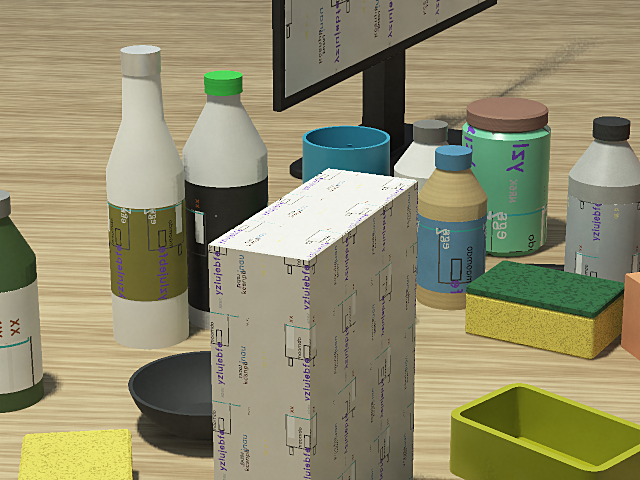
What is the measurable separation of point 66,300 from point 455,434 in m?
0.44

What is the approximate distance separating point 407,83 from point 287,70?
0.62 metres

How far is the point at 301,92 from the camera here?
154.6cm

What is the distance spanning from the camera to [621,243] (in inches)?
53.68

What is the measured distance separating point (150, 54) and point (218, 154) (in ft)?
0.33

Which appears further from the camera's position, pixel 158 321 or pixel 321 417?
pixel 158 321

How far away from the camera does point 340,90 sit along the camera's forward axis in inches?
81.86

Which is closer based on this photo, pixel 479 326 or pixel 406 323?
pixel 406 323

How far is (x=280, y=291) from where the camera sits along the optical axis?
0.88 metres

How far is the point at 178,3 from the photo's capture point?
8.549 feet

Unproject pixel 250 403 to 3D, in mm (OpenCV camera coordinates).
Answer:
(-38, 88, 905)

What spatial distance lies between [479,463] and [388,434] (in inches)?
4.01

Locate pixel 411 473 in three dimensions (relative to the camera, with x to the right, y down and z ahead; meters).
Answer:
(0.058, 0.147, 1.053)

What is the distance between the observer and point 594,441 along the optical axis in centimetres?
110.1

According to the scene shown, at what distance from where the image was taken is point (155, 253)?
127.7 centimetres

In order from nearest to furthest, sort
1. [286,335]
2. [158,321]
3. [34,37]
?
[286,335] < [158,321] < [34,37]

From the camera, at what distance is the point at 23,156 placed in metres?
1.81
